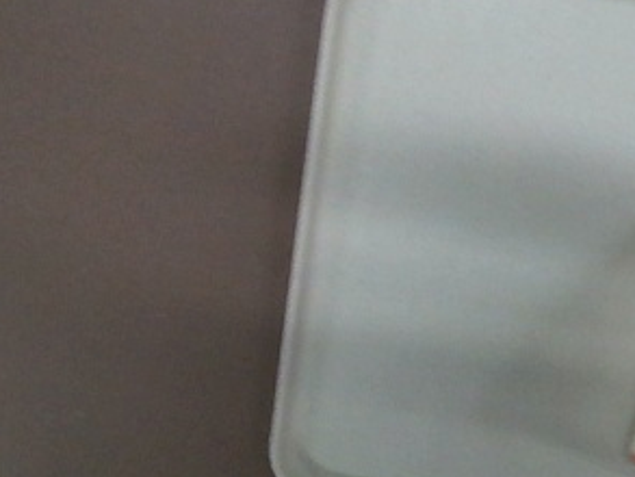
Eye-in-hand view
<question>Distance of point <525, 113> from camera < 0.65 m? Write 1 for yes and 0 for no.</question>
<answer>1</answer>
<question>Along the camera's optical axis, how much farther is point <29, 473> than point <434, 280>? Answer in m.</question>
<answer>0.073</answer>
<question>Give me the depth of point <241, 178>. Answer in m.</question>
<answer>0.383</answer>
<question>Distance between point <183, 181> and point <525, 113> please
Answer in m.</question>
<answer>0.154</answer>
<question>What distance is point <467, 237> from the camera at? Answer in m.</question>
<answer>0.369</answer>
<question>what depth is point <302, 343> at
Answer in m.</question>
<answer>0.399</answer>
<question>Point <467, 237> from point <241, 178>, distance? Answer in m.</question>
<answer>0.103</answer>
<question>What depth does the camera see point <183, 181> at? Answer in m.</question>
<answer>0.389</answer>
